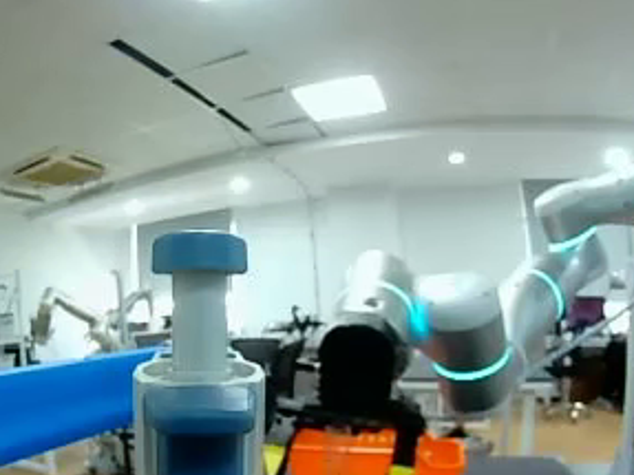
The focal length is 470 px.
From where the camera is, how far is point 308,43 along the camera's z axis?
270.7 centimetres

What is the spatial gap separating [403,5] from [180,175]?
2.97 meters

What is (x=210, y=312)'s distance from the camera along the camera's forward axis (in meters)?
0.08

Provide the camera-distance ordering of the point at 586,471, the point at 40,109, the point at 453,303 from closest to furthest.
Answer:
the point at 453,303
the point at 586,471
the point at 40,109

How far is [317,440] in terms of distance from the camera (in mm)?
801

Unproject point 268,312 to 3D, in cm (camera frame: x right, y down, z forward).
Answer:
(-60.9, 94.6, 583.5)

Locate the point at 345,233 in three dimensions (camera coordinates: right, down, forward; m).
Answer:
(0.349, -0.060, 5.706)

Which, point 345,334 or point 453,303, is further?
point 453,303

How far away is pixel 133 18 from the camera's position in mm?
2163

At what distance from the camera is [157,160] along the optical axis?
14.466 feet

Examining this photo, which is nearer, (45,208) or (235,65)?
(235,65)

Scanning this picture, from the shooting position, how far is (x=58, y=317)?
194.13 inches

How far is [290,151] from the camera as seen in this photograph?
4326mm

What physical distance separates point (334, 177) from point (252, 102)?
2008 millimetres

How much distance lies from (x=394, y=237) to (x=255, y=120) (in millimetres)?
2413

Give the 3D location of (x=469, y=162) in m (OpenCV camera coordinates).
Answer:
(1.654, -0.868, 4.873)

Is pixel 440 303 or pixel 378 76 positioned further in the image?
pixel 378 76

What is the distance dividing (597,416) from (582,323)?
3.556ft

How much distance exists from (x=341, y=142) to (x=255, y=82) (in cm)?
123.5

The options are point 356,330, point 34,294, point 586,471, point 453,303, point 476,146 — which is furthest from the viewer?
point 34,294

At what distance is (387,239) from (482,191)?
4.371 ft

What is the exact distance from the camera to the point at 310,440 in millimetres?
796

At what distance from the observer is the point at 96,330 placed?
2.75 m
